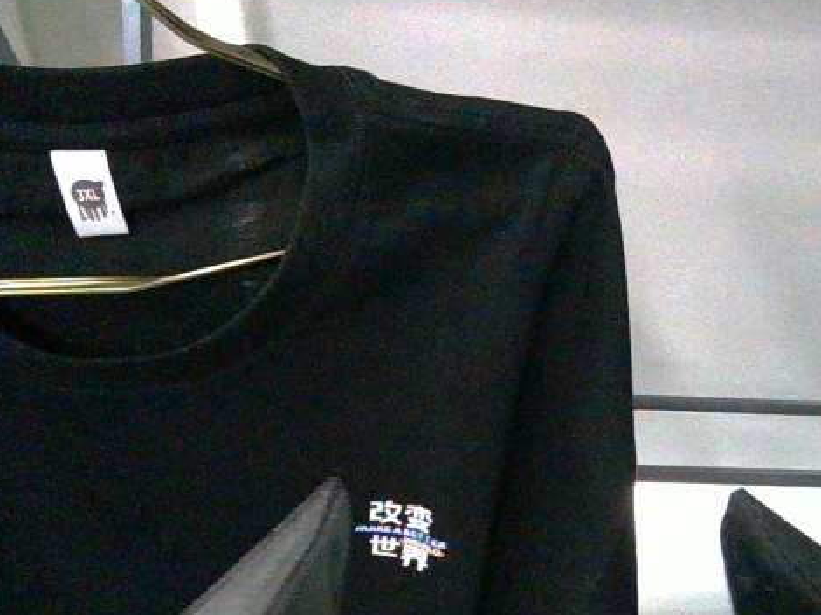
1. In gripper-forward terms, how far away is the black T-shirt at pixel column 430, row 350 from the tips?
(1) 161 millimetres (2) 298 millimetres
(1)
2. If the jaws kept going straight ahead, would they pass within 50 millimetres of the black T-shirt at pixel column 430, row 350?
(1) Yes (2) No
(2)
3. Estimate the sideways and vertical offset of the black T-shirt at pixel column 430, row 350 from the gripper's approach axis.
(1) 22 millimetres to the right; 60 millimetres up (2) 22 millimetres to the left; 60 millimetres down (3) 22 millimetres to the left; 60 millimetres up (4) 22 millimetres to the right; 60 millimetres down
(2)
